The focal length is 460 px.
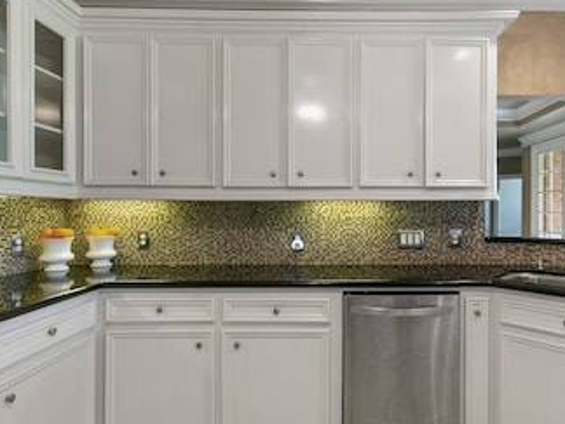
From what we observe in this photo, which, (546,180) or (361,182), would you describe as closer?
(361,182)

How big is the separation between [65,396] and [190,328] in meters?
0.61

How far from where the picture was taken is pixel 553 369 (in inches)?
82.1

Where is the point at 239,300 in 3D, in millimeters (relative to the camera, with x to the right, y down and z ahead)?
(-209, 468, 2489)

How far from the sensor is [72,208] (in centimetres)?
321

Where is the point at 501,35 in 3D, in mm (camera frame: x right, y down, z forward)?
(1452, -1163, 2903)

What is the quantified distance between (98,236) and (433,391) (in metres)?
2.12

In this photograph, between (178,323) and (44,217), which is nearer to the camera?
(178,323)

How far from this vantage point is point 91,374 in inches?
97.2

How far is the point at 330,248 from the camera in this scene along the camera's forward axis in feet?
9.89

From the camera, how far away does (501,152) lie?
19.8 ft

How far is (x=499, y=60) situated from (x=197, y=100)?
1.94 metres

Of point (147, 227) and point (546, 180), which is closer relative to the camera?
point (147, 227)

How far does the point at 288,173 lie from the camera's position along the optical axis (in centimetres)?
272

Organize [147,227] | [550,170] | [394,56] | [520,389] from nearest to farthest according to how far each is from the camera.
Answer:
[520,389] < [394,56] < [147,227] < [550,170]

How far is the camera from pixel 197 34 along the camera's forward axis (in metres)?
2.75

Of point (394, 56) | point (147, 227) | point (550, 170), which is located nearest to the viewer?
point (394, 56)

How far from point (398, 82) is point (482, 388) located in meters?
1.77

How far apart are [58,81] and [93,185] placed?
596 mm

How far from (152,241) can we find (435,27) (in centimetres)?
220

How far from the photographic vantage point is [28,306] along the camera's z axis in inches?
76.0

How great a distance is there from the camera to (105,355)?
253 cm

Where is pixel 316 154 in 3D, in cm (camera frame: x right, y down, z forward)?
(21, -34, 271)
